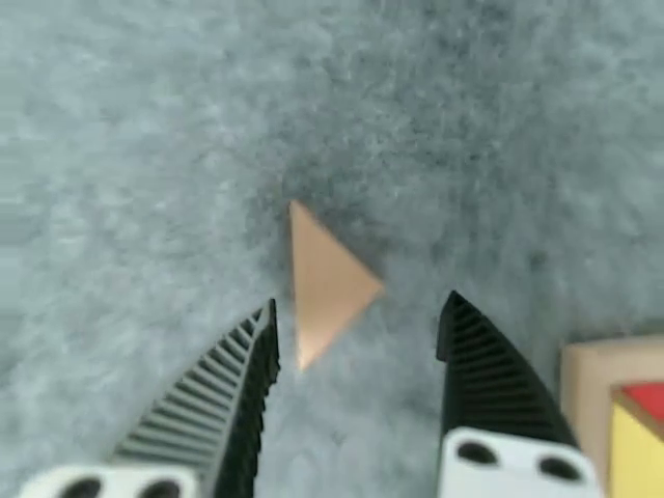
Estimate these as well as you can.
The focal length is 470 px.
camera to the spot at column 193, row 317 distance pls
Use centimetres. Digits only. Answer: 13.6
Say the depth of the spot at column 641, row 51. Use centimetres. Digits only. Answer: 12.5
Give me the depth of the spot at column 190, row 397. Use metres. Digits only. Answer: 0.092
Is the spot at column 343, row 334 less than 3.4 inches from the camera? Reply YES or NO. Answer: NO
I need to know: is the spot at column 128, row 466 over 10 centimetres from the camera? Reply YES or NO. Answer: NO
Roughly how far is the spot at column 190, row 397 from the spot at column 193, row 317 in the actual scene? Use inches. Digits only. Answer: 1.8
